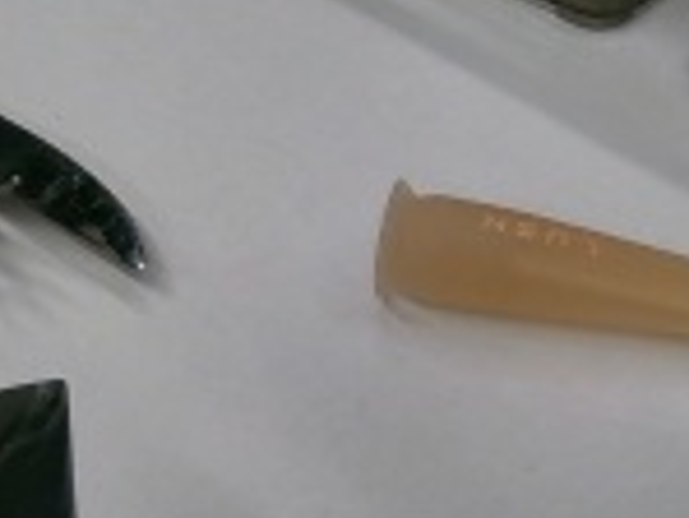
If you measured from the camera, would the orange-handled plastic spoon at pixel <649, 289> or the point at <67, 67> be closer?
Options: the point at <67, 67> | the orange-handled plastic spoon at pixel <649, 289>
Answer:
the orange-handled plastic spoon at pixel <649, 289>
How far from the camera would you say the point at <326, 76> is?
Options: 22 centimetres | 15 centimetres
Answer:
22 centimetres
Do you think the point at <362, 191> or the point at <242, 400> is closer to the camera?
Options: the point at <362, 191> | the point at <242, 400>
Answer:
the point at <242, 400>
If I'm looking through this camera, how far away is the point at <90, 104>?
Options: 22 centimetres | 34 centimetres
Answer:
22 centimetres
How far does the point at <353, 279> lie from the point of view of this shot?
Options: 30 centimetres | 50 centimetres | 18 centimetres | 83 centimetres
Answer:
18 centimetres
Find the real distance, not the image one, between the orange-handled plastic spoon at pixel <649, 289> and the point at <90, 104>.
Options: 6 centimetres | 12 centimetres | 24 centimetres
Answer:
12 centimetres
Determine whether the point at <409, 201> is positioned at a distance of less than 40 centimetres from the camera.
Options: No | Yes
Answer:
Yes
